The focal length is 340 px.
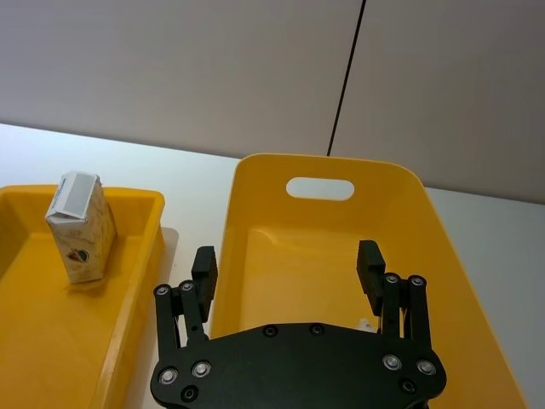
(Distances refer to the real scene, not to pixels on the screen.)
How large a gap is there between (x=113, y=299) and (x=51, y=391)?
9.1 centimetres

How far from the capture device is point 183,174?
51.1cm

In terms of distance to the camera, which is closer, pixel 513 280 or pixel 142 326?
pixel 142 326

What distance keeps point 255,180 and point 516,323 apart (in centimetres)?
35.6

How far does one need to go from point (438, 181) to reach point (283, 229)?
0.295m

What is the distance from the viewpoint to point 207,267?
161 millimetres

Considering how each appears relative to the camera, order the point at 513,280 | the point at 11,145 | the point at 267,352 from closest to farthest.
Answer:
1. the point at 267,352
2. the point at 513,280
3. the point at 11,145

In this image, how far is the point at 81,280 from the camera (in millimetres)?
351

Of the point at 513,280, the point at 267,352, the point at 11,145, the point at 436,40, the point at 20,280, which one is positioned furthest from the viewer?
the point at 11,145

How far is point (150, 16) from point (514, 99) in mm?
489

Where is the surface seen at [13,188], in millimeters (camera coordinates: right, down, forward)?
(-280, -17, 356)

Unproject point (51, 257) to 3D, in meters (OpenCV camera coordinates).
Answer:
(-0.253, 0.061, 0.377)

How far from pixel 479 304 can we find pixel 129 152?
1.647 ft

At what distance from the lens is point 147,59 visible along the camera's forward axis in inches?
18.10

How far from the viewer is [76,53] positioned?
1.520 feet

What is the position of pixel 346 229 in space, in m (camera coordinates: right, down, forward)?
(0.095, 0.034, 0.443)

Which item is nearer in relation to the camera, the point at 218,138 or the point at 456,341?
the point at 456,341

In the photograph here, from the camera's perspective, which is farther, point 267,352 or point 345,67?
point 345,67

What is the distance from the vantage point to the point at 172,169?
0.515 metres

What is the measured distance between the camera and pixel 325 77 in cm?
45.3

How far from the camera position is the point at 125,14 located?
1.381 ft

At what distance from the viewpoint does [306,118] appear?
49.9 cm

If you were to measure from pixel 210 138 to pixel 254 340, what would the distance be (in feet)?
1.521
